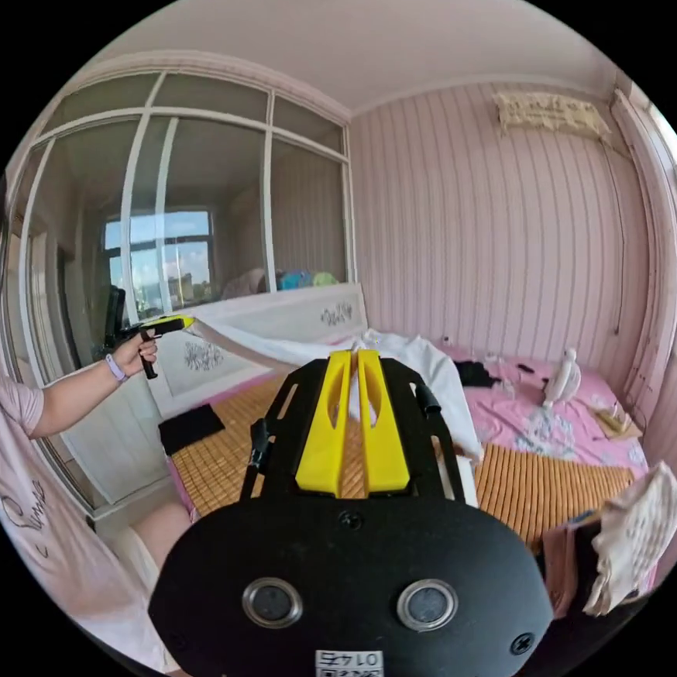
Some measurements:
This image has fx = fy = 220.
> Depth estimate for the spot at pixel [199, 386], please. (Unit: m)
About 1.18 m
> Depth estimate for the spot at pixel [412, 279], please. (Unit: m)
About 2.05 m
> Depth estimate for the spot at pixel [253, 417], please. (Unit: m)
About 1.09 m
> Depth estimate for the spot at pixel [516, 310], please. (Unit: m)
About 1.48 m
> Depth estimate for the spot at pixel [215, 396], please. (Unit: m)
About 1.25 m
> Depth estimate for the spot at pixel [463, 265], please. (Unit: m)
About 1.71 m
